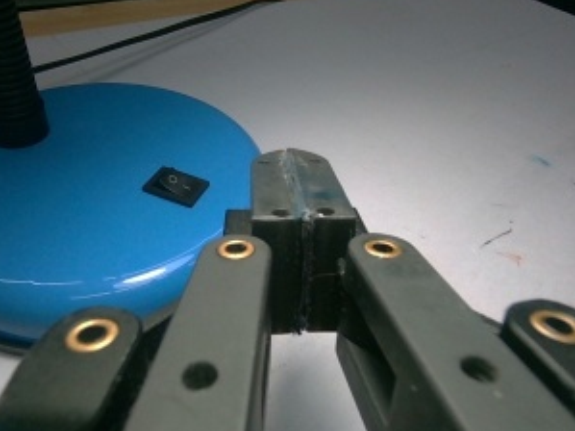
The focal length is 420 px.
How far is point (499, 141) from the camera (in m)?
0.261
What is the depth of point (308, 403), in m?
0.135
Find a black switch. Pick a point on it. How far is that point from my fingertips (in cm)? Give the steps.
Where the fingertips would meet: at (282, 195), depth: about 10.8 cm
Black switch: at (174, 185), depth: about 16.1 cm
Ahead = object depth - fingertip depth = 16.1 - 10.8 = 5.3 cm
Right of the fingertips: about -3.9 cm
Down from the fingertips: about -0.6 cm
Total distance = sqrt(ahead^2 + right^2 + down^2) = sqrt(5.3^2 + (-3.9)^2 + (-0.6)^2) = 6.6 cm
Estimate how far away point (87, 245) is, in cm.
13.9
